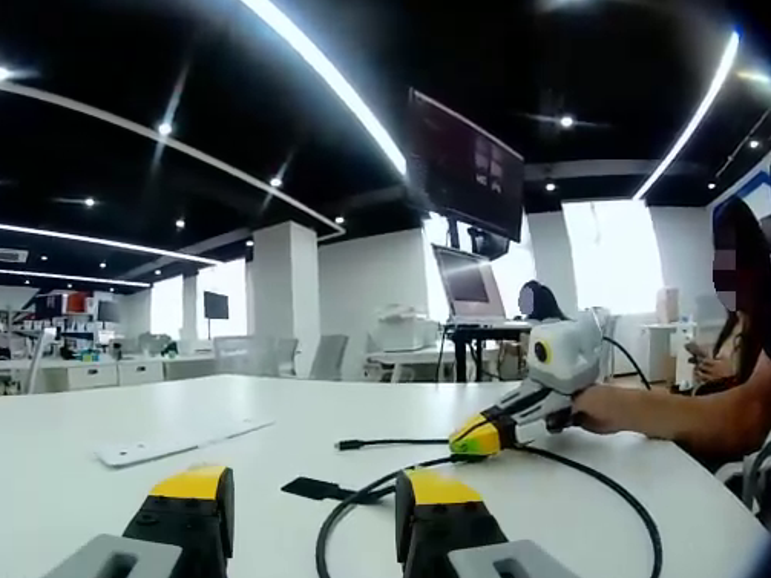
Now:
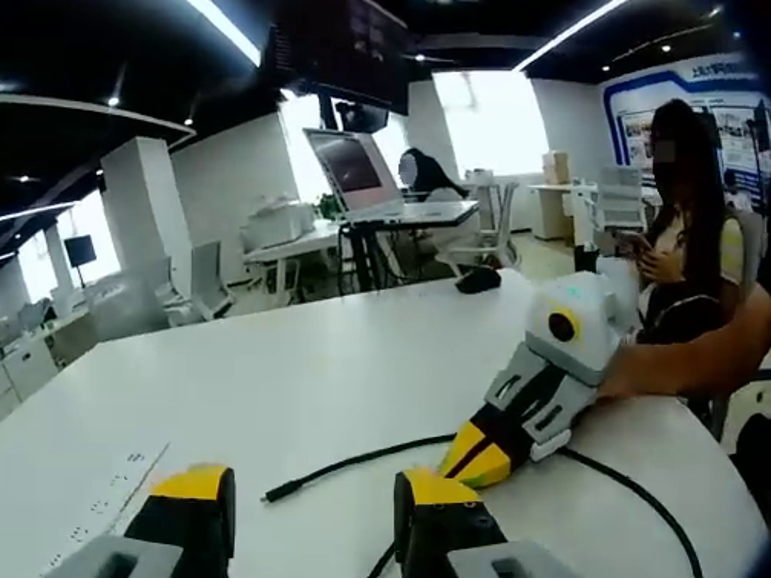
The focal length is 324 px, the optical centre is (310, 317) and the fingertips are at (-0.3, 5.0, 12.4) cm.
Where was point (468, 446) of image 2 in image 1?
[470, 425]
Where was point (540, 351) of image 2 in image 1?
[536, 377]
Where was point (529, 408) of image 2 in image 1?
[526, 406]
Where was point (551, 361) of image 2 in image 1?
[542, 382]
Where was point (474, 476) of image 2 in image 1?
[467, 441]
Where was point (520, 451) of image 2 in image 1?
[508, 434]
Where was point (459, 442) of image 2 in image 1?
[465, 425]
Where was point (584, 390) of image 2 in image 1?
[561, 398]
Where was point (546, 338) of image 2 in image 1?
[535, 364]
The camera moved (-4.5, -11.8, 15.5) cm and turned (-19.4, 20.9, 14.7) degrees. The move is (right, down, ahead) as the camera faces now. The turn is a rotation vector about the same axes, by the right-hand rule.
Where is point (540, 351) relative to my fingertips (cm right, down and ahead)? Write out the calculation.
In image 1: (536, 377)
Lens distortion: too large to triangulate
Estimated depth: about 20.0 cm
Right of the camera: about 17.5 cm
Down from the camera: about 2.6 cm
Offset = (right, down, depth) - fingertips = (17.5, 2.6, 20.0) - (-0.3, 5.0, 12.4) = (17.8, -2.4, 7.6) cm
Between the fingers? no
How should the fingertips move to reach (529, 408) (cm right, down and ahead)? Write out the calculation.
In image 1: (526, 406)
Lens distortion: large, but it mostly cancels out here
Without the rotation = (526, 406) rotated by (19.4, -20.9, -14.7) degrees = (382, 255)
Shift in y = 255 - 408 = -153 px
Pixels from centre = 255 - 317 = -62 px
Depth = (focal length * move down - pixels from centre * move ahead) / shift = (324 * (-11.8) - (-62) * 15.5) / (-153) = (-3823.2 - (-961)) / (-153) = -2862.2 / (-153) = 18.7 cm
Right of the camera: about 15.8 cm
Down from the camera: about 6.5 cm
Offset = (right, down, depth) - fingertips = (15.8, 6.5, 18.7) - (-0.3, 5.0, 12.4) = (16.1, 1.5, 6.3) cm
Between the fingers? no
